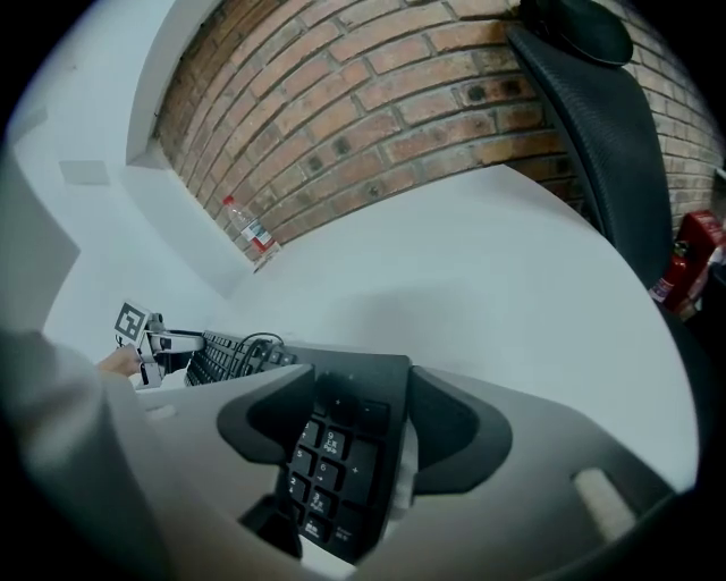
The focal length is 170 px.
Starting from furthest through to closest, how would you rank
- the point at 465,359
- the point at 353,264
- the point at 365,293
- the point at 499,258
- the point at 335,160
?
the point at 335,160
the point at 353,264
the point at 365,293
the point at 499,258
the point at 465,359

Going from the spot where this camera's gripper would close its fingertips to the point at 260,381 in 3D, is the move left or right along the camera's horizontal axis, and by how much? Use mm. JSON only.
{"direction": "left", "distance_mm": 37}

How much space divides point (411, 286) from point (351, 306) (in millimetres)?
67

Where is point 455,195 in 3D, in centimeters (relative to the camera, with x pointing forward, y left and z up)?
(24.1, -15.0, 14.5)

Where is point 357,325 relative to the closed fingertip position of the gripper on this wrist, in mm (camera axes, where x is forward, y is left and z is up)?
(56, -2, 15)

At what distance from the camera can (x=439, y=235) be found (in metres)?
0.19

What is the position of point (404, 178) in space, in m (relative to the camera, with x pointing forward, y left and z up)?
(0.333, -0.090, 0.231)

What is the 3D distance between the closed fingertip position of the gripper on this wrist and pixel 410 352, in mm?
44

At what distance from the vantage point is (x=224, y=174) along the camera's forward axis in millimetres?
383

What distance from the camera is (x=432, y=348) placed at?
113mm

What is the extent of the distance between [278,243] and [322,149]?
1.136 ft

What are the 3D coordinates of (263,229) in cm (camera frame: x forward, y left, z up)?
(45.5, 29.2, 16.4)

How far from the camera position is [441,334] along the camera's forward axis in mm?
117

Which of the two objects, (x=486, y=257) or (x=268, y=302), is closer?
(x=486, y=257)

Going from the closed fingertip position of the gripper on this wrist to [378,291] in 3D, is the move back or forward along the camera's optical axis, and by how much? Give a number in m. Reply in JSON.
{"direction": "forward", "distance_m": 0.075}

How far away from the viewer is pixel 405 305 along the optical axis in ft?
0.50

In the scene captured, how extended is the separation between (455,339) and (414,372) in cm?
4.8

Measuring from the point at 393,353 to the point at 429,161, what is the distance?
36.6cm

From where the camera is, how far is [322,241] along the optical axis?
14.80 inches

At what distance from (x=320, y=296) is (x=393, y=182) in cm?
29.7

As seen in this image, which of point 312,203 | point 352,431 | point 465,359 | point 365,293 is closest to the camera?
point 352,431

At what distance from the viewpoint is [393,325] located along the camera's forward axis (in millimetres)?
144

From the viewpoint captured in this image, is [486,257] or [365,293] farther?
[365,293]

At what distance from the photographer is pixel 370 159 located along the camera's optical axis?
1.042 ft

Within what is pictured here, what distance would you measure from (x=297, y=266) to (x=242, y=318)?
166 millimetres

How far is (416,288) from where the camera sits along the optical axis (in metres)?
0.16
